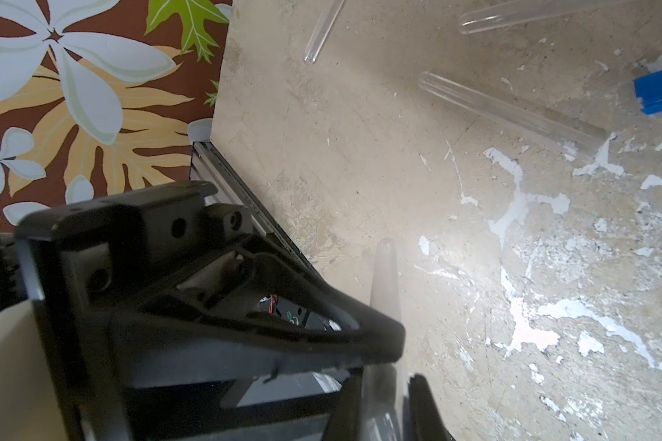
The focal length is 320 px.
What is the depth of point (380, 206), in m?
0.33
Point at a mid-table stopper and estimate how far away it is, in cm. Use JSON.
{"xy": [651, 92], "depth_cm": 17.9}
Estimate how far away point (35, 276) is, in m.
0.09
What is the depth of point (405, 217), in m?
0.31
